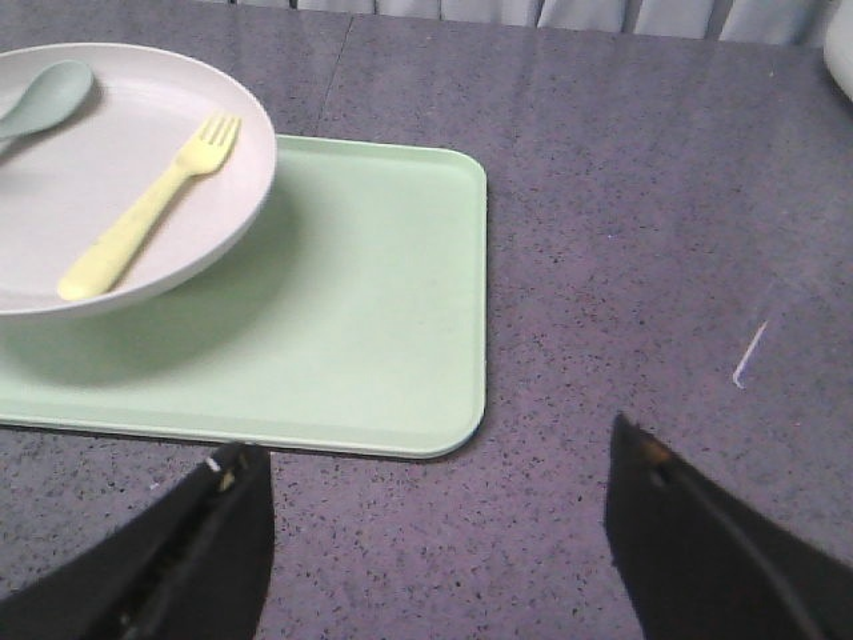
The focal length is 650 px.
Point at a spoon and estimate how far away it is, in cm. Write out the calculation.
Location: (55, 94)
Opposite edges: (28, 86), (62, 120)
Span in pixels = √((62 - 28)² + (120 - 86)²) = 48 px
True span ≈ 3.2 cm
Depth = focal length × true span / span in pixels = 650 × 3.2 / 48 = 43.3 cm
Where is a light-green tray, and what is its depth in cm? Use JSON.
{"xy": [333, 336], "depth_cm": 38.1}
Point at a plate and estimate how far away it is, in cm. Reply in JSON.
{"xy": [69, 179], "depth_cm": 42.6}
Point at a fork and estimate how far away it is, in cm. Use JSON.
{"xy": [108, 259], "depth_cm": 37.7}
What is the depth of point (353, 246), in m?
0.433
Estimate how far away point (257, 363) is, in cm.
36.6
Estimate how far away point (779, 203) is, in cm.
49.2
